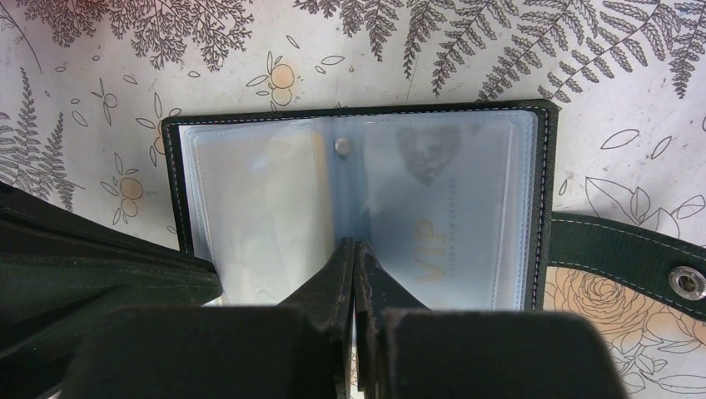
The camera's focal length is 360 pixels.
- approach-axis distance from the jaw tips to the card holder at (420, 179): 16 millimeters
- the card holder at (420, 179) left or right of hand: right
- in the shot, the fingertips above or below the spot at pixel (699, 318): above
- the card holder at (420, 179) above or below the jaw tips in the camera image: above
